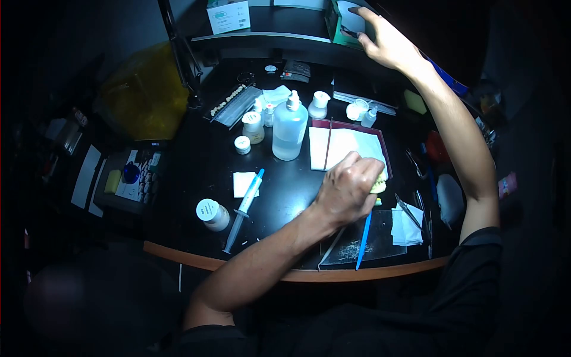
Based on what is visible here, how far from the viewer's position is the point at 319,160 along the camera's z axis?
1.248ft

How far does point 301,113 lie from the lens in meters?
0.294

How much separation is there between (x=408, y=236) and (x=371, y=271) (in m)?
0.120

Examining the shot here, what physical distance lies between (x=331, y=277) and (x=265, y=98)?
453 mm

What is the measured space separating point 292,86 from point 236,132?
0.735 ft

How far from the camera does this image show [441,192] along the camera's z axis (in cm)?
36.3

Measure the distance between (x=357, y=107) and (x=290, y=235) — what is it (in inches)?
14.17

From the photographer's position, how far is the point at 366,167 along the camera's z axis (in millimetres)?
242

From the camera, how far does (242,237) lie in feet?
1.032

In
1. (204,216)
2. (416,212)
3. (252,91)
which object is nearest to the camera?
(204,216)

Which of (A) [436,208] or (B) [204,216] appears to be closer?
(B) [204,216]

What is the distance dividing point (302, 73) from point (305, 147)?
10.82 inches

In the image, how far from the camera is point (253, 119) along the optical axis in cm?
34.9

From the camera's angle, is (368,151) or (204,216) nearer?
(204,216)

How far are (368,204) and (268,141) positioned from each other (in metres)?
0.254

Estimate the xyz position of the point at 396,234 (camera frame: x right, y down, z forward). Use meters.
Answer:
(0.236, 0.106, 0.328)

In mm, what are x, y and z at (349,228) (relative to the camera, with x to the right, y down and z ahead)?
(122, 84, 327)

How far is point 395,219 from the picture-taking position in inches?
13.47

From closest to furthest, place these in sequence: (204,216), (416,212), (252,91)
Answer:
(204,216)
(416,212)
(252,91)

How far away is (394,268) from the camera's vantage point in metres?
0.298

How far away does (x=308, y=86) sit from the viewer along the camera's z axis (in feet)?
1.614

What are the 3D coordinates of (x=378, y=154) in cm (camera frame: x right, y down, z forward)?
(22.5, -7.4, 40.1)
